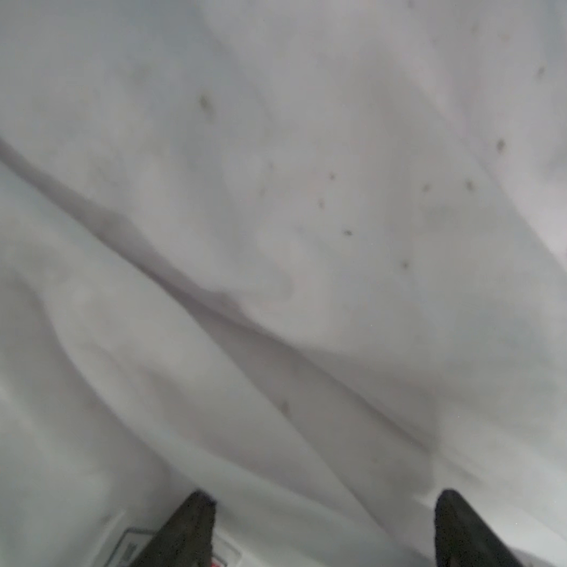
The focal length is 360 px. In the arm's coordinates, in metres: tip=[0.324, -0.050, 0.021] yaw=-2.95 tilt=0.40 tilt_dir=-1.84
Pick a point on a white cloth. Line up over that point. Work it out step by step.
White cloth: pixel (327, 162)
Going straight down, the gripper lands at: (307, 500)
Offset right in the picture ≈ 0.004 m
Offset up in the picture ≈ 0.086 m
Picture right, in the arm's axes = (cos(yaw), sin(yaw)) = (cos(-2.95), sin(-2.95)) = (-0.982, -0.190)
Picture up, in the arm's axes = (-sin(yaw), cos(yaw)) = (0.190, -0.982)
Move = offset right * picture right + offset up * picture up = 0.004 * (-0.982, -0.190) + 0.086 * (0.190, -0.982) = (0.012, -0.085) m
Target = tip + move = (0.324, -0.050) + (0.012, -0.085) = (0.336, -0.135) m
Length of the move = sqrt(0.012^2 + (-0.085)^2) = 0.086 m
Lined up before moving (within 0.02 m)? 0.086 >= 0.02, so no
